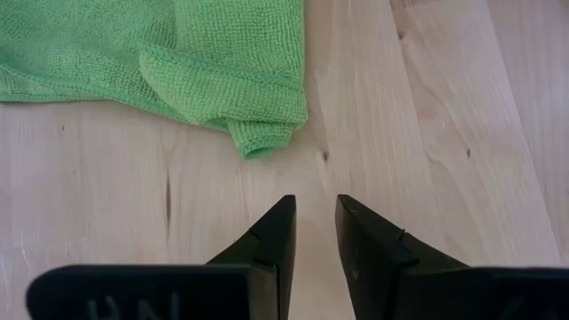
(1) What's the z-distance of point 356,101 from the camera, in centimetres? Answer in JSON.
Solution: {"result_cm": 15.1}
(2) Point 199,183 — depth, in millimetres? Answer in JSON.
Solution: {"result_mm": 155}
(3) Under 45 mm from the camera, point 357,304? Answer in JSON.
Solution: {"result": false}
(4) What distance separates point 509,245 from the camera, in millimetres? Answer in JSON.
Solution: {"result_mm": 133}
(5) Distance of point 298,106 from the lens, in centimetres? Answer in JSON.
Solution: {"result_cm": 13.6}
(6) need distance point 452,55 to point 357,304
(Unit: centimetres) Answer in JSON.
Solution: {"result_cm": 13.4}
